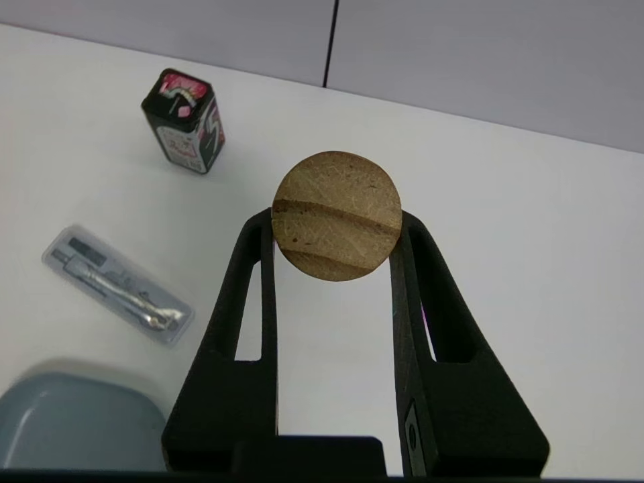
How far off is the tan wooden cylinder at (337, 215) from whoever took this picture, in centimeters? 8.8cm
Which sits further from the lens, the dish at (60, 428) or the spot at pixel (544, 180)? The spot at pixel (544, 180)
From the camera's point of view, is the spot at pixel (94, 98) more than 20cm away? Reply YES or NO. YES
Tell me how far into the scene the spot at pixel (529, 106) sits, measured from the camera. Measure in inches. 15.6in
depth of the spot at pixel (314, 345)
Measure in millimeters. 343mm
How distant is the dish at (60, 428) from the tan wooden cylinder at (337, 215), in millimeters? 320mm
